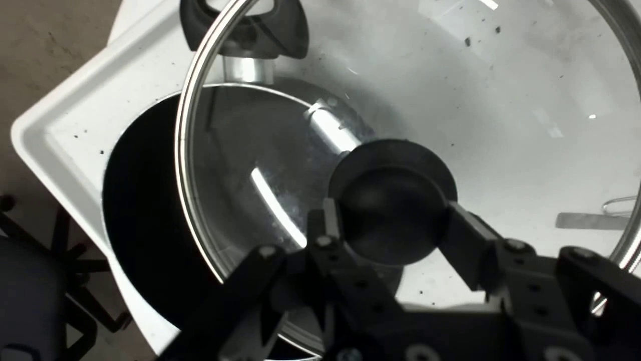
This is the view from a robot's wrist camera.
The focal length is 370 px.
Question: How far do you reckon the round black knob located at (x=393, y=210) is from pixel (x=476, y=260) (mm)? No need to be exact. Just the number.
Answer: 39

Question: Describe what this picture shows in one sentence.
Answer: A dark robotic gripper is at the black knob of a clear glass lid with a metal rim, above a dark pot on a white surface.

Question: Could you work out the distance between pixel (x=187, y=52) and pixel (x=402, y=230) (mm)? No need to be exact. Just the number.
Answer: 289

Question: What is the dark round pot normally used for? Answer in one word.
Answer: Cooking

